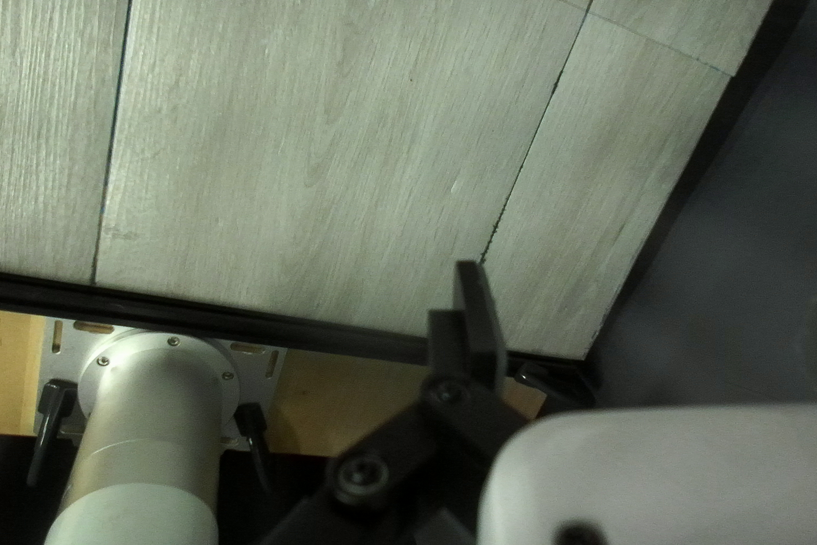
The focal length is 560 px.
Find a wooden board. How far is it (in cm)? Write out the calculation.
Pixel: (327, 124)
Opposite edges: (118, 117), (517, 171)
Span in the image = sqrt((517 - 118)^2 + (171 - 117)^2) = 403 px
Actual span ≈ 29.8 cm
Distance from the camera = focal length * actual span / span in the image = 560 * 29.8 / 403 = 41.4 cm
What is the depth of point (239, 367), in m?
0.49
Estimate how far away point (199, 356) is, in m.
0.45
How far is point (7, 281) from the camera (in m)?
0.40
